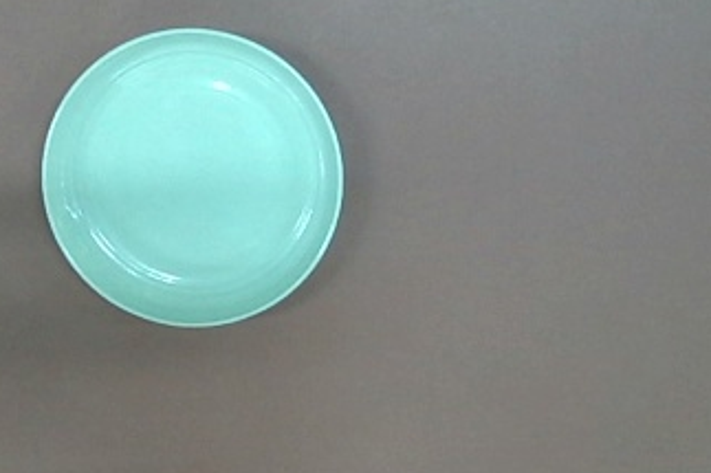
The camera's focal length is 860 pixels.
the pale green plate near 197,177 camera range = 22.9 in
